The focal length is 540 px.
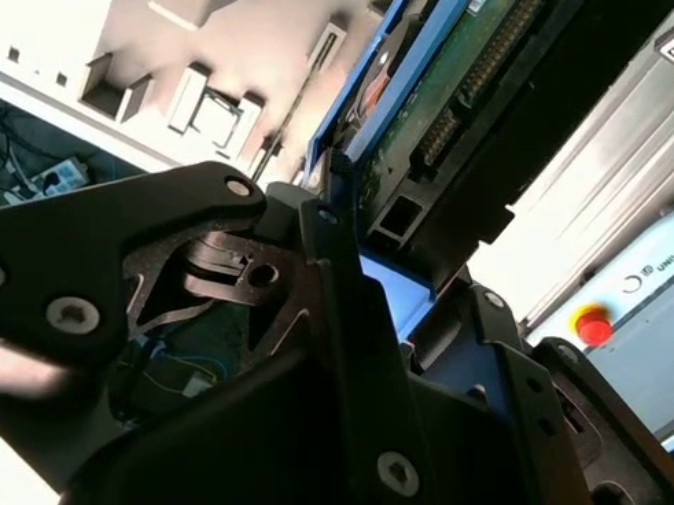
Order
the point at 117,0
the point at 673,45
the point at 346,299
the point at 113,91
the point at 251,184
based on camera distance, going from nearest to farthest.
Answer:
the point at 346,299 < the point at 251,184 < the point at 673,45 < the point at 117,0 < the point at 113,91

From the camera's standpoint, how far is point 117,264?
0.079m

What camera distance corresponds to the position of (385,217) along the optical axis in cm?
12.9

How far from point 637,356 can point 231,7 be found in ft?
1.592

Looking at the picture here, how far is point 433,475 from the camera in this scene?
70mm

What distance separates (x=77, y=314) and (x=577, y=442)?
97 millimetres

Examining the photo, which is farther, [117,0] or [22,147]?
[22,147]

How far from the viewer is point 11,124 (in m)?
1.345

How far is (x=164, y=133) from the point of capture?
453 millimetres

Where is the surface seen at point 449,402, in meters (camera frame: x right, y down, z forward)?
(0.019, 0.025, 0.091)

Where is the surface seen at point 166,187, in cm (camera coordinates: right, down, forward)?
(-3.1, -1.2, 9.8)

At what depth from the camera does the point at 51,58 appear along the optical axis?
435mm

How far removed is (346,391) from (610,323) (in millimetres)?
477

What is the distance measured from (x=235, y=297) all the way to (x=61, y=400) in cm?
5.3

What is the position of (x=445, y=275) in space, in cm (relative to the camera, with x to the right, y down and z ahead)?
(2.6, 0.5, 13.2)

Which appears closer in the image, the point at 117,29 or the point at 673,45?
the point at 673,45

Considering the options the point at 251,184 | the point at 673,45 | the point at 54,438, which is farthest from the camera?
the point at 673,45

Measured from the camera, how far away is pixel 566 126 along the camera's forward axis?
11.2cm

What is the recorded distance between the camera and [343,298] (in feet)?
0.303

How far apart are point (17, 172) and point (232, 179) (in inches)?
60.72

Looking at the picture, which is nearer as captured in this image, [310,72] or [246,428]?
[246,428]

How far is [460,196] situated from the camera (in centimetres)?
12.2

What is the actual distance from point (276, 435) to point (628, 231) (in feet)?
1.646
